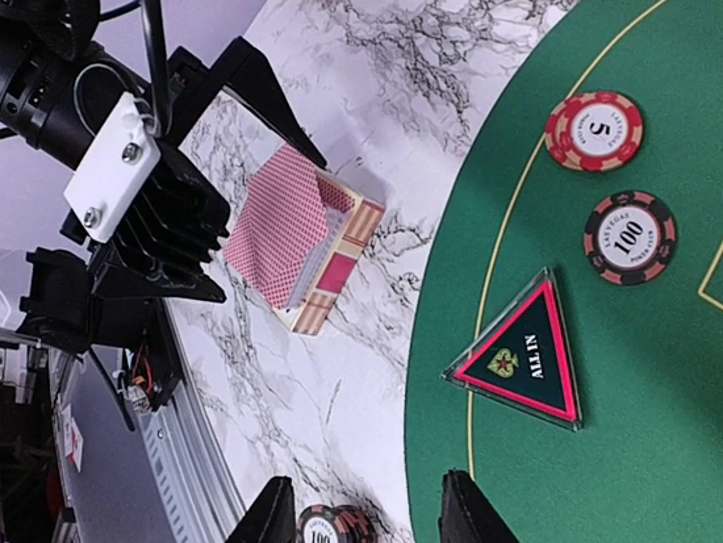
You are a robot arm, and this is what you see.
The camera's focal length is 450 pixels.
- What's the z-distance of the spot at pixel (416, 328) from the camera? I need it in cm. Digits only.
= 23.0
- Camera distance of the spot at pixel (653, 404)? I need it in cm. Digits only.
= 14.5
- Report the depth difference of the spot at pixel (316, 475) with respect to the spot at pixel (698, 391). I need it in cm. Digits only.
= 12.0
